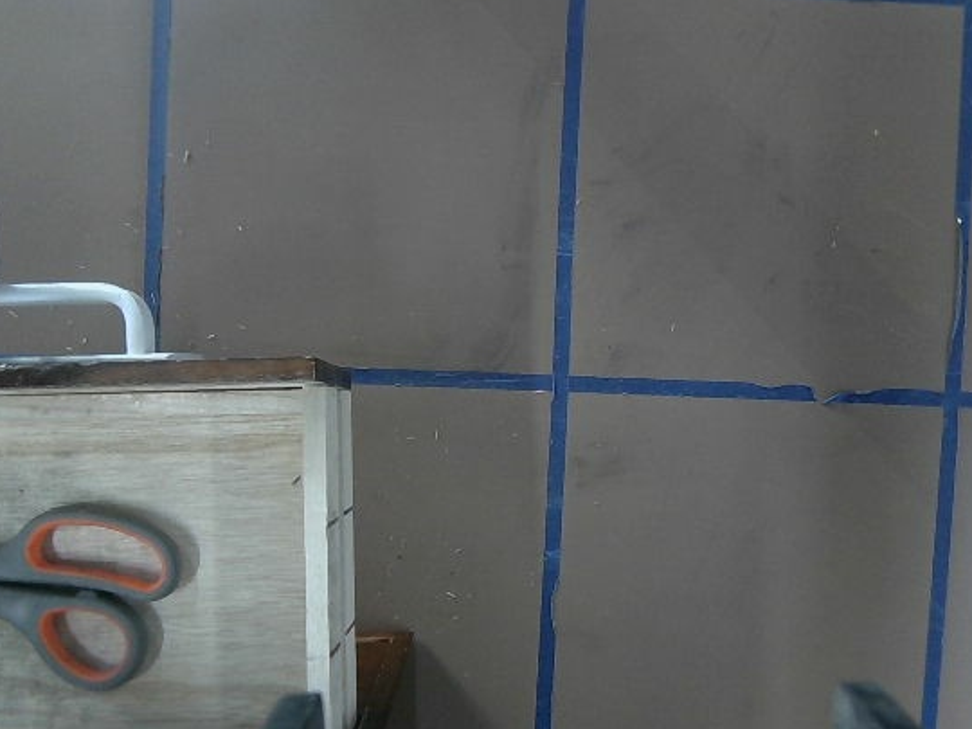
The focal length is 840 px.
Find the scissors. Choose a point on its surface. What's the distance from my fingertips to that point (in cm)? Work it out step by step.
Where the fingertips would meet: pixel (573, 706), depth: about 16.0 cm
Scissors: pixel (17, 582), depth: about 36.7 cm
Forward = object depth - fingertip depth = 36.7 - 16.0 = 20.7 cm
Right of the fingertips: about -22.9 cm
Down from the fingertips: about 2.0 cm
Straight-line distance = sqrt(forward^2 + right^2 + down^2) = sqrt(20.7^2 + (-22.9)^2 + 2.0^2) = 30.9 cm
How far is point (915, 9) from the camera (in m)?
0.493
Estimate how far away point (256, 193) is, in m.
0.491
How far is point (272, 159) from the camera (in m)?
0.490
